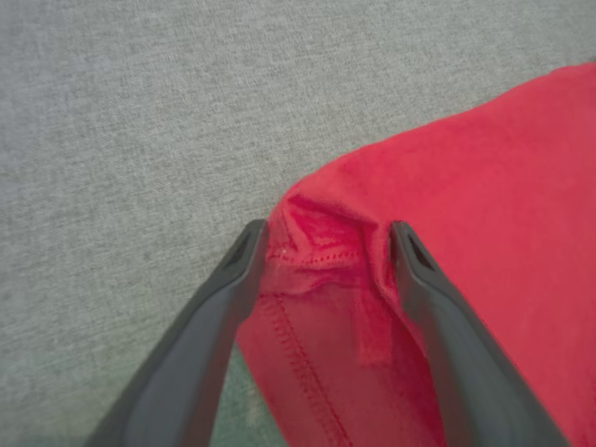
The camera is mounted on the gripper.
Compute the depth of the point at 392,189 in camera coordinates. (Unit: cm) Digits only. 11.4
does the point at 268,374 sit closer to the lens than the point at 287,102 does
True or false? true
Which is farther from the spot the photo was taken from, the point at 66,348 or the point at 5,58? point at 5,58
How far is the point at 221,120 from where the picture was taken, in cm? Digits only. 11.7
At what distance from the camera does the point at 382,375 appear, in cm? Digits only. 9.8
Report the point-to-point distance between the point at 382,375 and the point at 5,58. (Unit: cm) Digits only. 18.5
Estimate the true distance between the point at 221,120 and the point at 268,374. (Unit: cm) Digits only. 9.2
